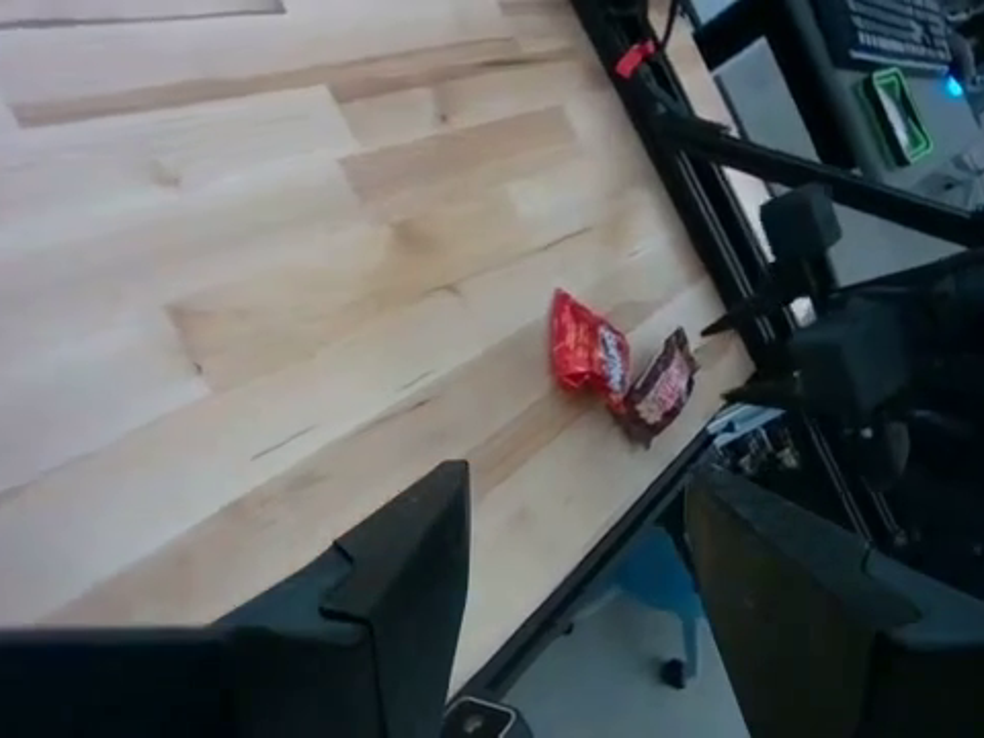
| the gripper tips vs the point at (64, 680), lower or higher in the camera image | higher |
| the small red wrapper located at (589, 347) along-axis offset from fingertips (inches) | 12.8 |
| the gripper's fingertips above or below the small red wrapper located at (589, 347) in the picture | below |
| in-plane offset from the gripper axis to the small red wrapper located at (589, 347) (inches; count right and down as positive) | (1.4, 3.1) |
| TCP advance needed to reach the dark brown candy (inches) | 13.2 |
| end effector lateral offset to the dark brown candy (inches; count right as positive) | 3.4 |
